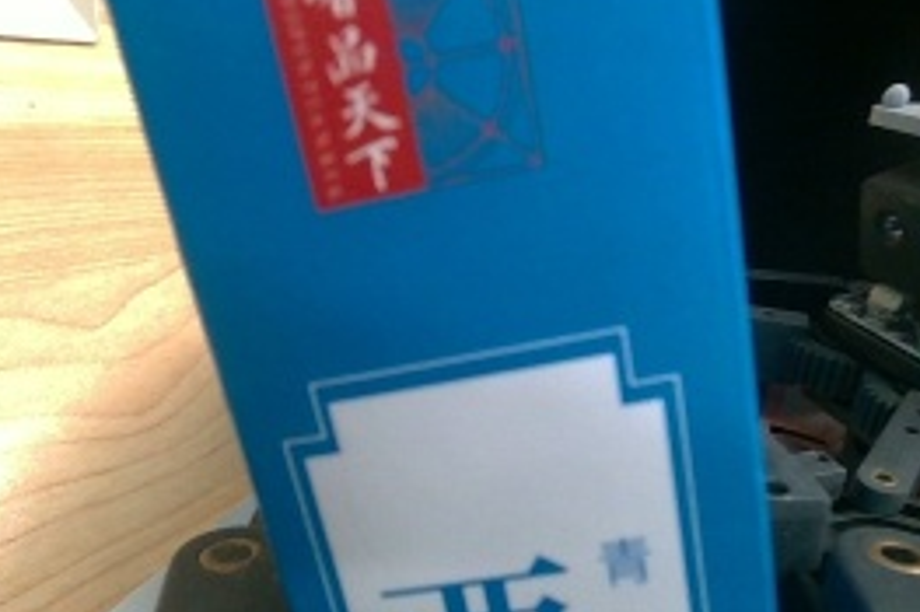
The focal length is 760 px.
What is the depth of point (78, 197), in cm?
20.4
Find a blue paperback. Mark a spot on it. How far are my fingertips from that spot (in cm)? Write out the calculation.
Where the fingertips would meet: pixel (503, 438), depth ≈ 11.4 cm
Blue paperback: pixel (439, 134), depth ≈ 5.0 cm
Forward = object depth − fingertip depth = 5.0 − 11.4 = -6.4 cm
Right of the fingertips ≈ -1.0 cm
Down from the fingertips ≈ -2.4 cm
Distance = √(forward² + right² + down²) = √((-6.4)² + (-1.0)² + (-2.4)²) = 6.9 cm
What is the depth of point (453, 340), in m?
0.054
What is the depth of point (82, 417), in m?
0.172
